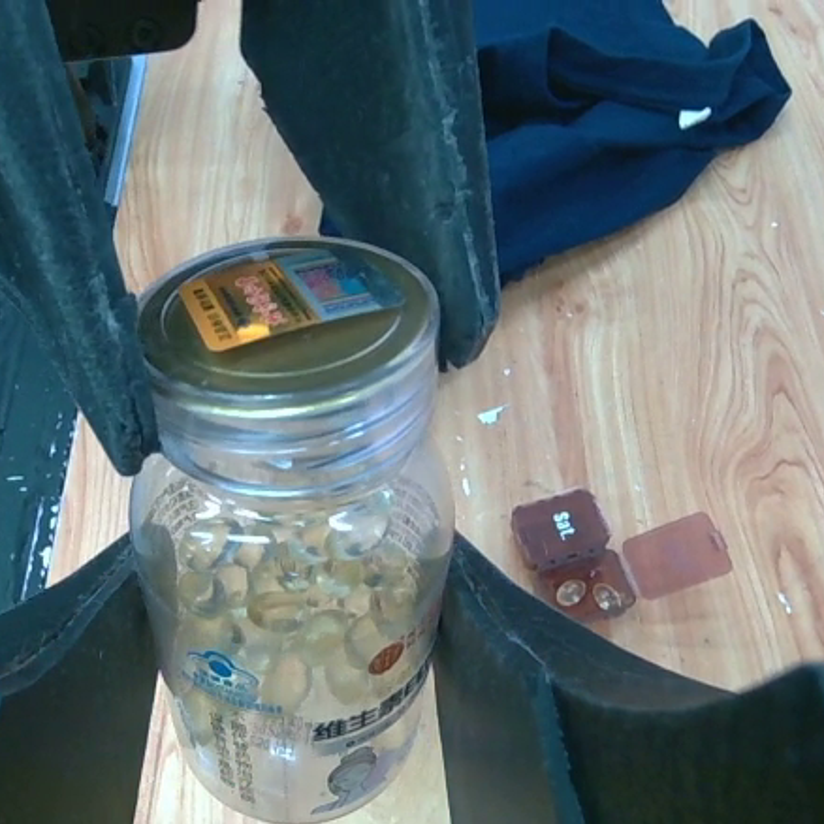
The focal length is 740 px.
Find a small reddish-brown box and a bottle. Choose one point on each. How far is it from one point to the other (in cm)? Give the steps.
Small reddish-brown box: at (559, 531), depth ≈ 33.0 cm
Bottle: at (292, 507), depth ≈ 9.2 cm
Difference in the image plane ≈ 11.2 cm
Depth difference = 33.0 − 9.2 = 23.8 cm
Straight-line distance = √(difference in the image plane² + depth difference²) = √(11.2² + 23.8²) = 26.3 cm
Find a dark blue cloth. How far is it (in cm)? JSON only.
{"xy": [589, 79], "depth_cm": 38.7}
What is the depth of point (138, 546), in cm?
10.8
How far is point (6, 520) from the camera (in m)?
0.383
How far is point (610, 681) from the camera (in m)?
0.072
